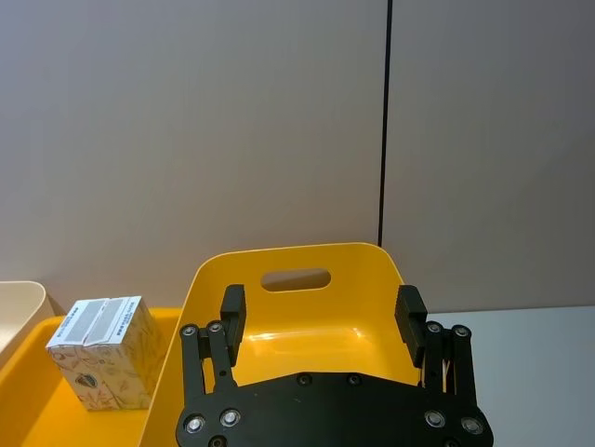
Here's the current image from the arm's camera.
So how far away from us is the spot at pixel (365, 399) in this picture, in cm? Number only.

11.3

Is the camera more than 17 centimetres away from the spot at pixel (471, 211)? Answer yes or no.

yes

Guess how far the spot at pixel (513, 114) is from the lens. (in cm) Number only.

33.5

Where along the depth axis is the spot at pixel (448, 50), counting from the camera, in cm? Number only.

30.8

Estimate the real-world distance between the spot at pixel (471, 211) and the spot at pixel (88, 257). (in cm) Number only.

43.8

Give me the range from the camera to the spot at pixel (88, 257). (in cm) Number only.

42.9

